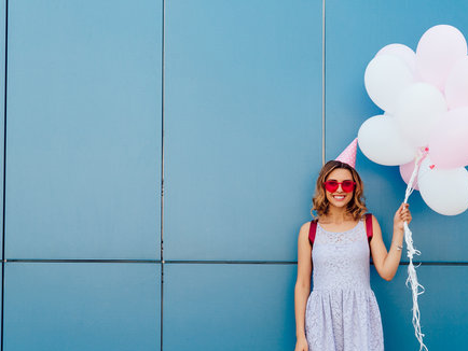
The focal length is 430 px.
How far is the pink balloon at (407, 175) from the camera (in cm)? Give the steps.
Endpoints: (406, 163), (416, 190)
Actual span ≈ 16.0 cm
Apparent span = √((416 − 406)² + (190 − 163)²) = 29 px
Depth = focal length × actual span ÷ apparent span = 430 × 16.0 ÷ 29 = 237.2 cm
